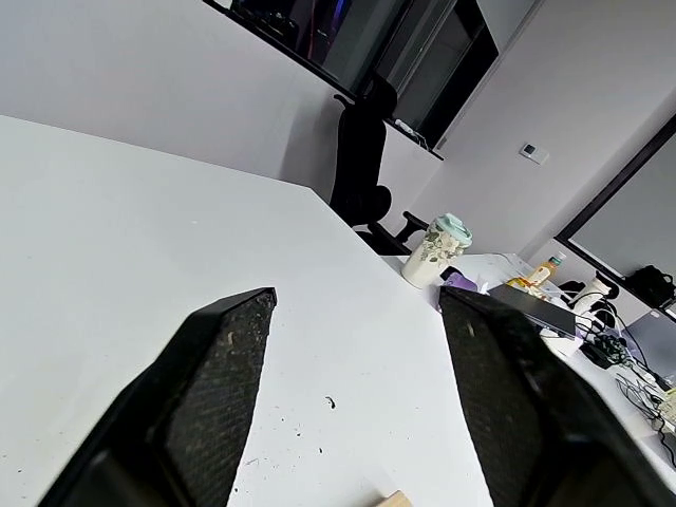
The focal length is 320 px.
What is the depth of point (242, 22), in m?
1.003
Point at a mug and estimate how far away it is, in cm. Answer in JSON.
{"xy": [439, 248], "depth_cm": 61.5}
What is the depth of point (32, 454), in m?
0.167
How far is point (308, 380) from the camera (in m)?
0.313
